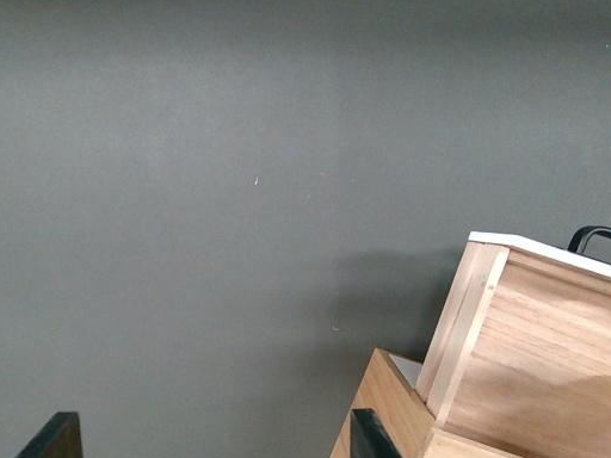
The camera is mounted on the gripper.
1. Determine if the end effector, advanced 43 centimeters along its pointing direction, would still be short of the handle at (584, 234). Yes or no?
no
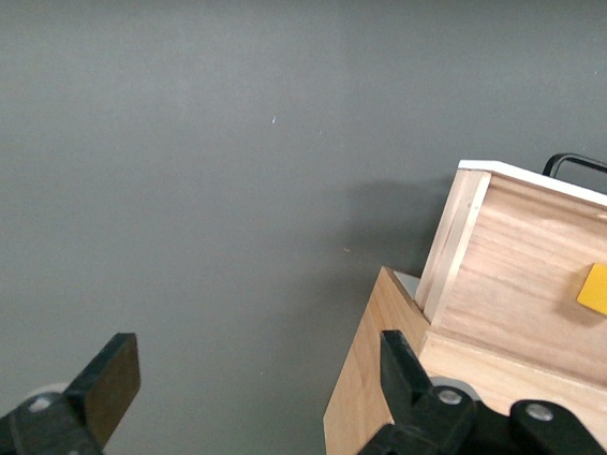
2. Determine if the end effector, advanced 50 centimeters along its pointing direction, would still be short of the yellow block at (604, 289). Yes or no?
no
